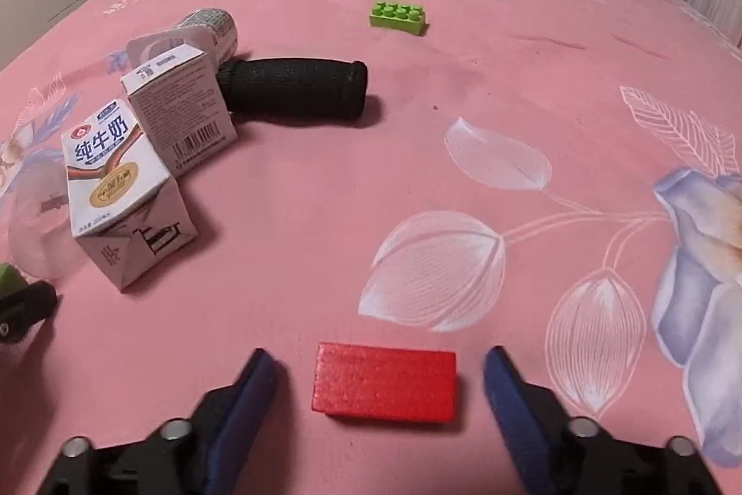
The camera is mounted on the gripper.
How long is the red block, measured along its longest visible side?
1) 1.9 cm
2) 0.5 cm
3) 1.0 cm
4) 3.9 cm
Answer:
4) 3.9 cm
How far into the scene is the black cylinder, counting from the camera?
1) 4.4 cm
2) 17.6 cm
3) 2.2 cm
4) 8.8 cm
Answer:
2) 17.6 cm
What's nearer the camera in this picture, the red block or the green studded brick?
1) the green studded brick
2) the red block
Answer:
2) the red block
